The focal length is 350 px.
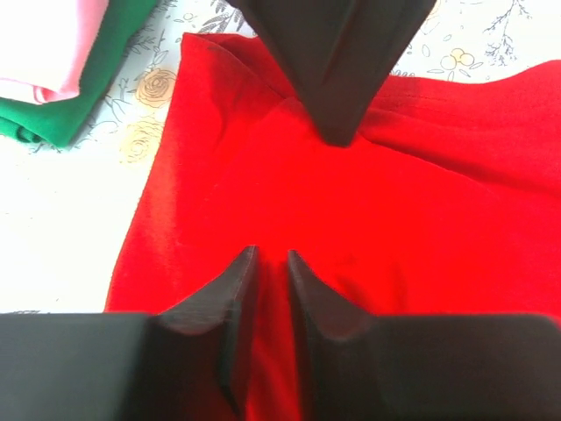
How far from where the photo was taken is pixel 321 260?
0.15 meters

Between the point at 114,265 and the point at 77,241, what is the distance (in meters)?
0.03

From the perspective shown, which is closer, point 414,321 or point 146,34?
point 414,321

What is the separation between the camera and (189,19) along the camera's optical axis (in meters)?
0.22

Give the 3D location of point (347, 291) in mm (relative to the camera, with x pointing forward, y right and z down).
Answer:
(143, 31, 32)

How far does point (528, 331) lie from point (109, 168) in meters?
0.20

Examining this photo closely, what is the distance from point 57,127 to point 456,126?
8.11 inches

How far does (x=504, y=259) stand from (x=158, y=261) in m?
0.15

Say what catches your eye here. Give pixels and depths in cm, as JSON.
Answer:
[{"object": "folded green t-shirt", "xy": [53, 123], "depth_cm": 18.2}]

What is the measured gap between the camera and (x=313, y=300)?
8.7 centimetres

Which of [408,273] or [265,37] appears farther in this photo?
[408,273]

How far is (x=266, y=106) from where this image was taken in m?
0.17

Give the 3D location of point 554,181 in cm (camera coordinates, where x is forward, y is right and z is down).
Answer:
(14.7, 12.2, -1.4)

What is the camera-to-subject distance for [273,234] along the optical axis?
15.3 centimetres

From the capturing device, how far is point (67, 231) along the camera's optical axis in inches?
7.19

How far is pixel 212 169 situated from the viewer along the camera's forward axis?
167 millimetres

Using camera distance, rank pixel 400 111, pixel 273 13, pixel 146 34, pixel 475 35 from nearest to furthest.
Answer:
pixel 273 13
pixel 400 111
pixel 475 35
pixel 146 34

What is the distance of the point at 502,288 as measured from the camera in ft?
0.46
